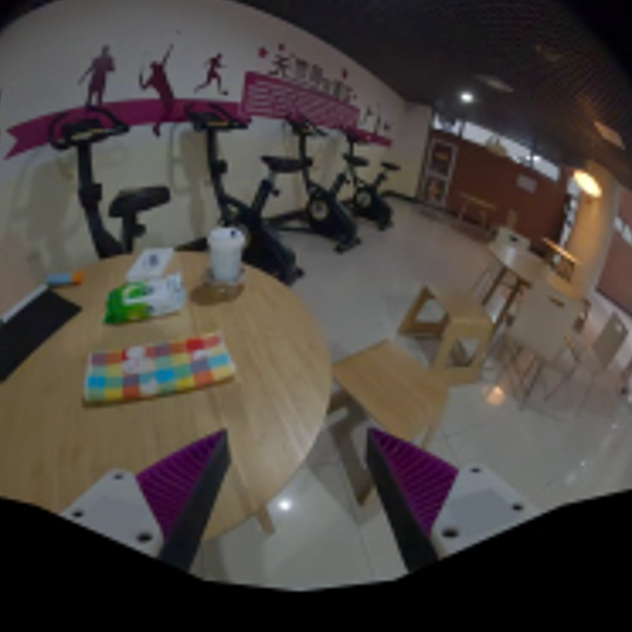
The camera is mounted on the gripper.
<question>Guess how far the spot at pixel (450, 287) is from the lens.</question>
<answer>3.12m</answer>
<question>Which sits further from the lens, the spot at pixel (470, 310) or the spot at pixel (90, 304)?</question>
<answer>the spot at pixel (470, 310)</answer>
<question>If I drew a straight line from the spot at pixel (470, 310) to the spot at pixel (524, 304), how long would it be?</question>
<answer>0.36m</answer>
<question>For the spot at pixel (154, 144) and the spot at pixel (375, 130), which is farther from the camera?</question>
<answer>the spot at pixel (375, 130)</answer>
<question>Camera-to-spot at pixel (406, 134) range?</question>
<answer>6.31m</answer>
